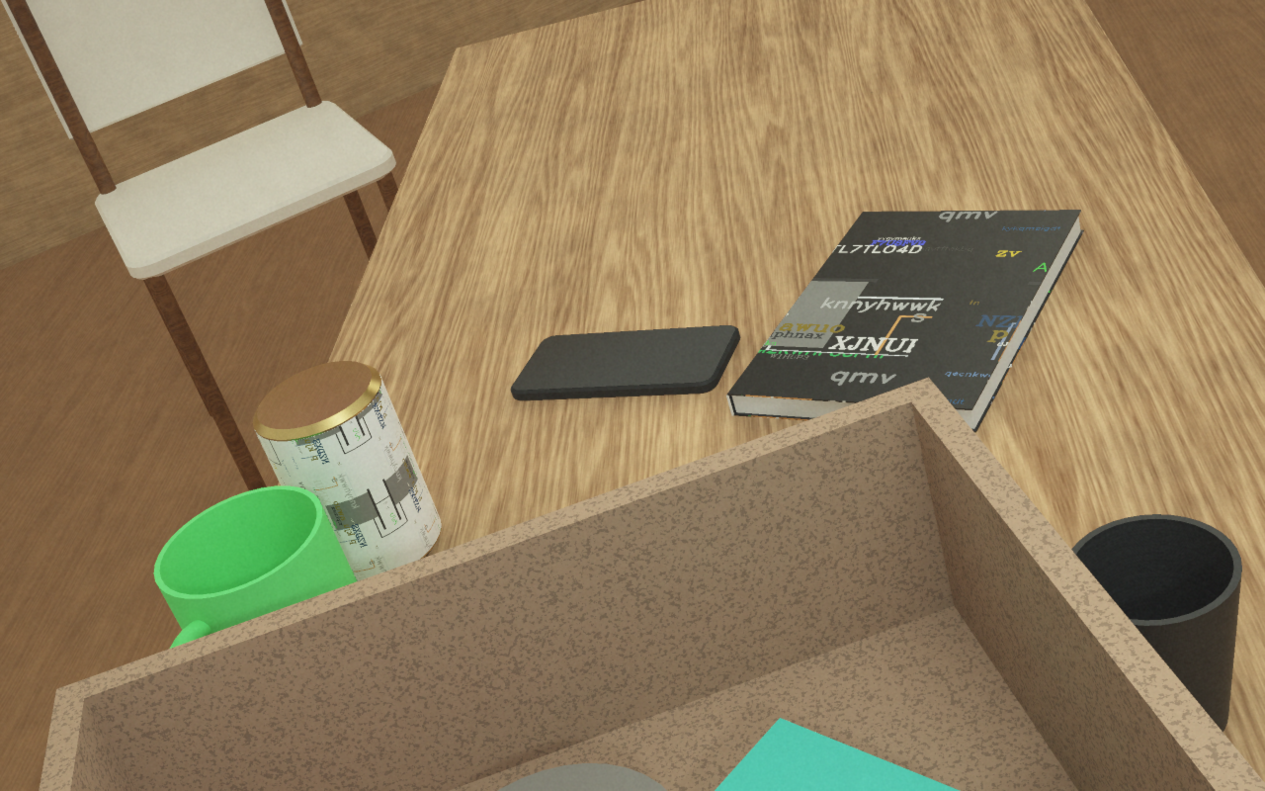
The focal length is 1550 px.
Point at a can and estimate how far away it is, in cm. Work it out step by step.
Position in the image: (351, 463)
Opposite edges: (304, 489), (408, 445)
Size in the image = √((408 − 304)² + (489 − 445)²) = 113 px
Real size ≈ 6.2 cm
Distance from the camera = focal length × real size ÷ size in the image = 1550 × 6.2 ÷ 113 = 85.0 cm
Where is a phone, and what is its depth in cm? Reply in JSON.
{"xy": [628, 364], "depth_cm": 99.3}
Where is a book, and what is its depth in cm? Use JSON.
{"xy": [912, 311], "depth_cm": 93.8}
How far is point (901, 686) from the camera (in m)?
0.695
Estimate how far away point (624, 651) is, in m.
0.701
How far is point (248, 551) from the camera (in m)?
0.820
